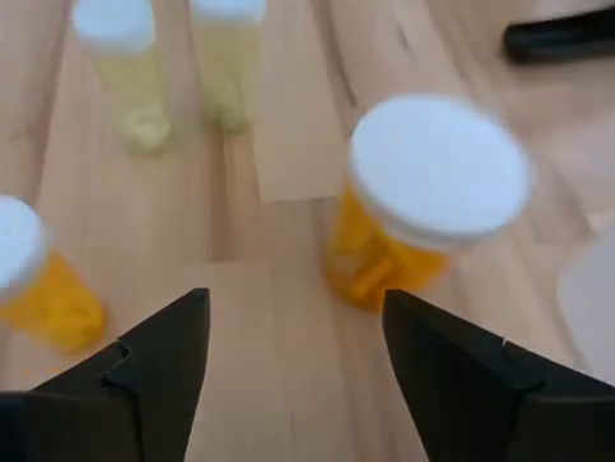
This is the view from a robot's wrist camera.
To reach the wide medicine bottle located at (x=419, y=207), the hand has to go right.
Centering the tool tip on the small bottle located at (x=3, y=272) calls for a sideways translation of 0.068 meters to the left.
